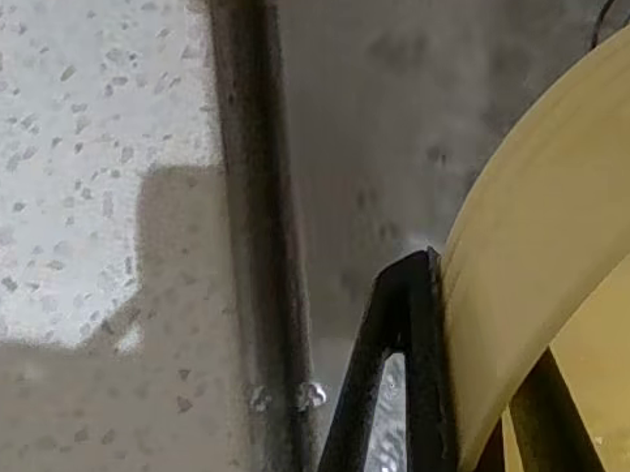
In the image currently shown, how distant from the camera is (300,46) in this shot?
1.542 feet

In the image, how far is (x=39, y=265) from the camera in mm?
237

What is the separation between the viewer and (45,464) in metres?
0.229

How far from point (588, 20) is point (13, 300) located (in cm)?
36.6

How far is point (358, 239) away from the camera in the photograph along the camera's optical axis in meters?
0.458

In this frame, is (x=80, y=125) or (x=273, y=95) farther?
(x=273, y=95)

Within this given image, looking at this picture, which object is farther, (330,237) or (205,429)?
(330,237)

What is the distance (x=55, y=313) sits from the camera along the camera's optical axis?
235 millimetres

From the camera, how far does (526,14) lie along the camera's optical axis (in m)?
0.479

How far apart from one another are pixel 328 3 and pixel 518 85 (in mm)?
113

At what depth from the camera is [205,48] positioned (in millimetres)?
247

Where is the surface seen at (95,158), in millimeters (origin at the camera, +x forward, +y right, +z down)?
(241, -60, -21)

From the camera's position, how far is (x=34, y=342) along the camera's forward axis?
0.767 ft

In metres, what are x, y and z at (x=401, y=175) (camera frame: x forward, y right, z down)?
(0.464, 0.047, -0.033)

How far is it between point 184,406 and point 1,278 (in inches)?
2.41

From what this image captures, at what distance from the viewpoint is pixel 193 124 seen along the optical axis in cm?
24.3

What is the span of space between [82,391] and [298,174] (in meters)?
0.248

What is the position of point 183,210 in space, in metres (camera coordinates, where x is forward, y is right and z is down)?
(0.240, -0.036, -0.007)

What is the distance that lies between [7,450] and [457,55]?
13.12 inches

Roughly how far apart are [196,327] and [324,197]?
232 millimetres
